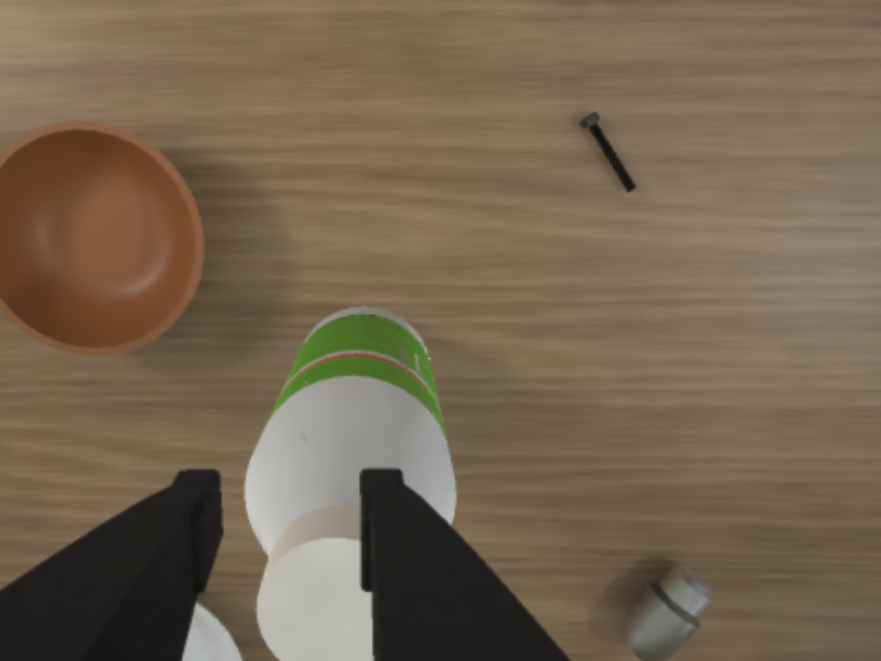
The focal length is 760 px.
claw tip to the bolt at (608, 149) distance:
8.3 inches.
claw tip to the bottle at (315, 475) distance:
2.0 inches.
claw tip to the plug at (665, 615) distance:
9.5 inches.
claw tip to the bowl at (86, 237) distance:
8.3 inches.
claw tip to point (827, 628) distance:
12.1 inches.
